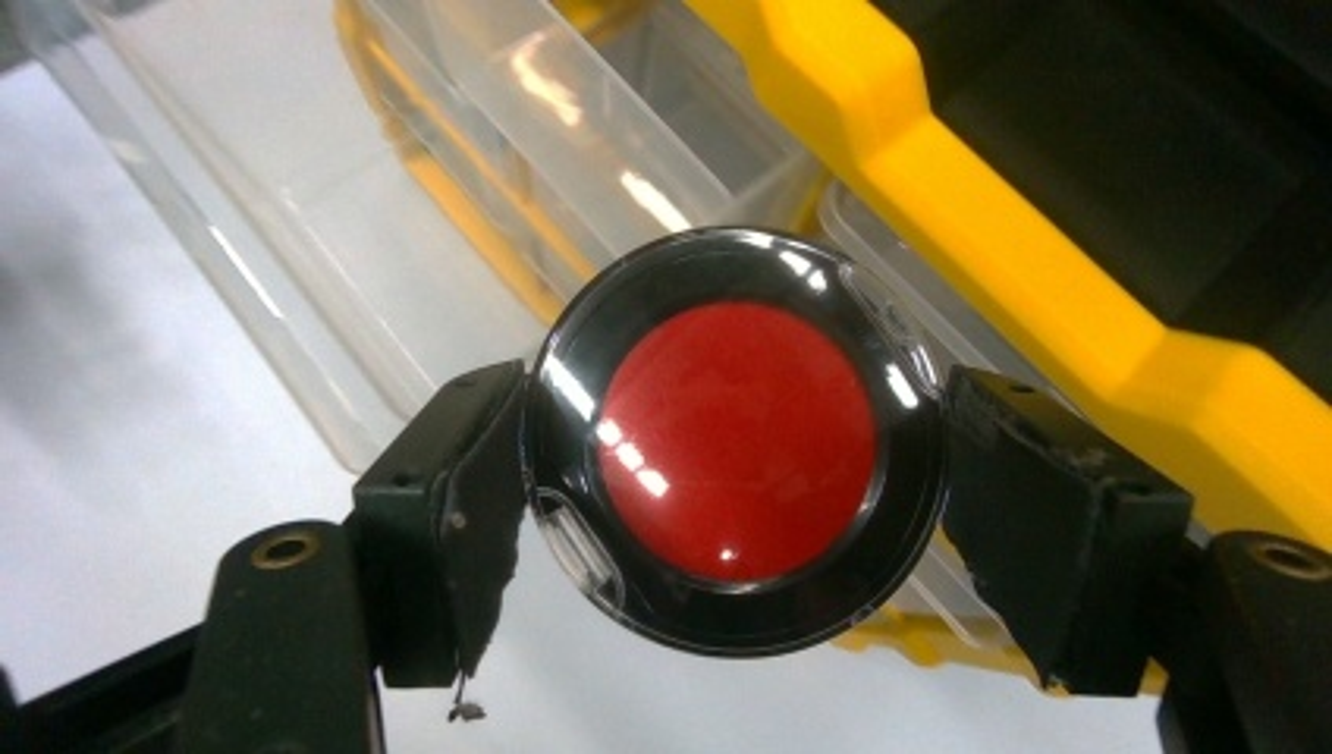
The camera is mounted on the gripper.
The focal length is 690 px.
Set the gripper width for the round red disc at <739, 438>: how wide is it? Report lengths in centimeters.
3.3
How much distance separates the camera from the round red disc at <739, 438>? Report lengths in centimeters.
8.3
